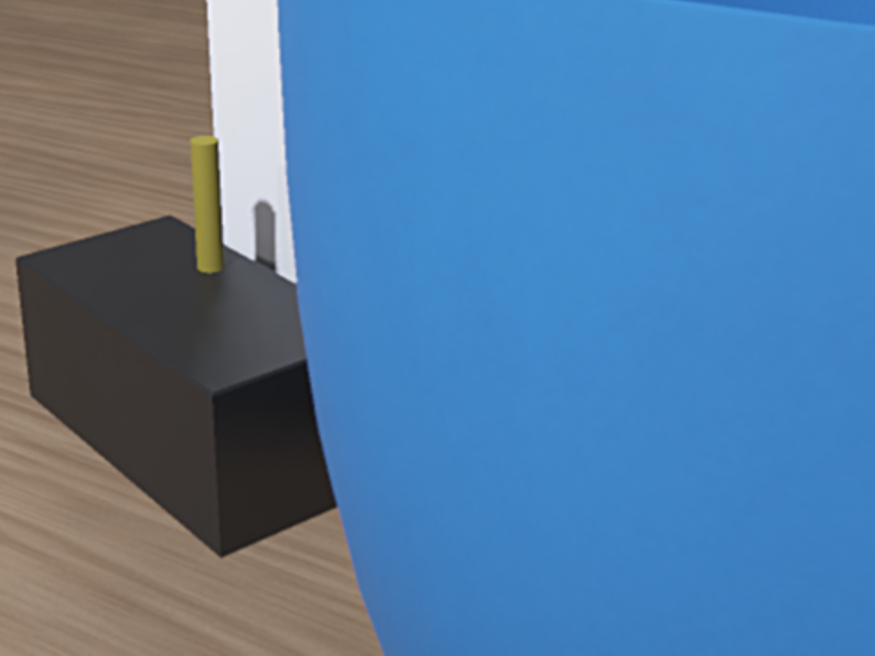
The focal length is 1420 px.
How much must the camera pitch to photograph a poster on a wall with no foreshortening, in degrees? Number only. 26
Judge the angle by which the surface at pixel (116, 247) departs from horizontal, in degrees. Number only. 0
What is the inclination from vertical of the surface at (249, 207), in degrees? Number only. 0
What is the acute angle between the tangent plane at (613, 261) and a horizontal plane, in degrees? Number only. 89
